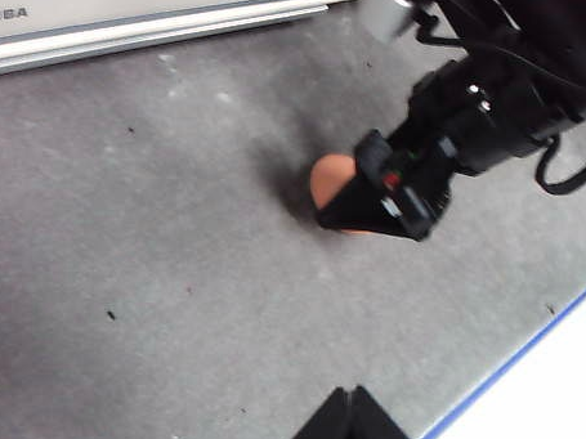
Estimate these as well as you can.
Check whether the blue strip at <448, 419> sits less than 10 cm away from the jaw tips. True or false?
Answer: False.
